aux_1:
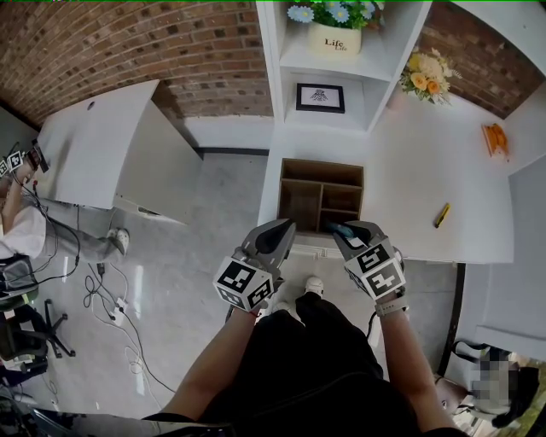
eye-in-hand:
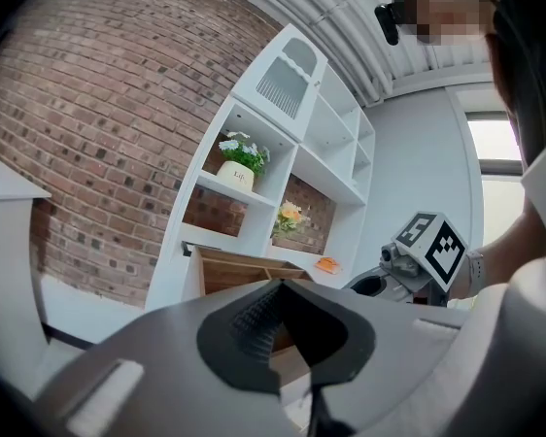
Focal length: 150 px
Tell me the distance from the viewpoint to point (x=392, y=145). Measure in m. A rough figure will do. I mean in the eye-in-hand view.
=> 1.08 meters.
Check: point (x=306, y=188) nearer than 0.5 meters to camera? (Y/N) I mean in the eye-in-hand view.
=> N.
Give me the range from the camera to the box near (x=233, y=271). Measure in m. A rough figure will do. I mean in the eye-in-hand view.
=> 0.19 meters.
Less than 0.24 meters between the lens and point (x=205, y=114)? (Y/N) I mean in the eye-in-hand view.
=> N.
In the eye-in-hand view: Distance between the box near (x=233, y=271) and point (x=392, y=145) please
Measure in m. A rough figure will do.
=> 1.72 meters.
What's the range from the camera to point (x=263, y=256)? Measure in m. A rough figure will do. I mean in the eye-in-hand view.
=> 0.48 meters.
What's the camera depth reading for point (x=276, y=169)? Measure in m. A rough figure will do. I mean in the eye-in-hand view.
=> 0.55 meters.
